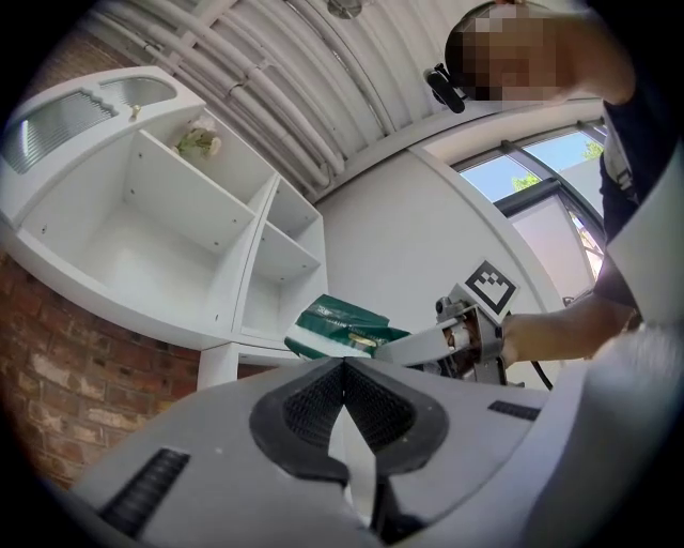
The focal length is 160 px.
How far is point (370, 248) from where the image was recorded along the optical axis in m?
0.987

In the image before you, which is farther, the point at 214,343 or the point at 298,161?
the point at 298,161

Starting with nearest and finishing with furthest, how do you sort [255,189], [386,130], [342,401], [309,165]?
[342,401]
[255,189]
[309,165]
[386,130]

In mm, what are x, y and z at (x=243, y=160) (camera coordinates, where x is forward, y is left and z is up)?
(506, 395, 451)

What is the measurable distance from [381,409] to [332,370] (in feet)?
0.117

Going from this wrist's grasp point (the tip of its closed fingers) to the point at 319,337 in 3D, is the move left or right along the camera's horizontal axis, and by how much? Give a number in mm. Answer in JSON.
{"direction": "left", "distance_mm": 34}

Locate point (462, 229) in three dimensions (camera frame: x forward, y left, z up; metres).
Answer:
(0.710, -0.620, 0.226)

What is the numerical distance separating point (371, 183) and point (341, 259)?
76.4 cm

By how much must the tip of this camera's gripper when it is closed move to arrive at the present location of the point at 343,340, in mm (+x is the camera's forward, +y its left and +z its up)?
(60, 7, -21)

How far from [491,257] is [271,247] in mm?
918

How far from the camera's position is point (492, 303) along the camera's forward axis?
0.434 ft

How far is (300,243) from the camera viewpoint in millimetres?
773

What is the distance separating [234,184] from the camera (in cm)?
57.2

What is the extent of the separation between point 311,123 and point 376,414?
1.814 m

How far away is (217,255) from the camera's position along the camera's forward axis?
488mm

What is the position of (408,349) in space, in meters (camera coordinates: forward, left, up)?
(0.148, -0.067, -0.077)

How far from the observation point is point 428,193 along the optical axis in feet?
3.029

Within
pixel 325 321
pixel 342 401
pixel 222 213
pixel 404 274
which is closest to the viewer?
pixel 342 401

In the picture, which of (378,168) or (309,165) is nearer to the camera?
(309,165)

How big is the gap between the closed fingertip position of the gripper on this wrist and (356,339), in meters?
0.065

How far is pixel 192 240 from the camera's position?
41.9 cm

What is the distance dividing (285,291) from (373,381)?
0.658 m

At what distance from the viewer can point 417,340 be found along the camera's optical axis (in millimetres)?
148

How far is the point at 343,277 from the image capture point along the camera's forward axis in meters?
1.007

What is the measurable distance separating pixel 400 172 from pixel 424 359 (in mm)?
1414

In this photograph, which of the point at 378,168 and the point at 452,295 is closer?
the point at 452,295

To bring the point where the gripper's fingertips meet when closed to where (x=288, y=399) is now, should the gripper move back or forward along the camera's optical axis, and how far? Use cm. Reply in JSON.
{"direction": "back", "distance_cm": 5.8}
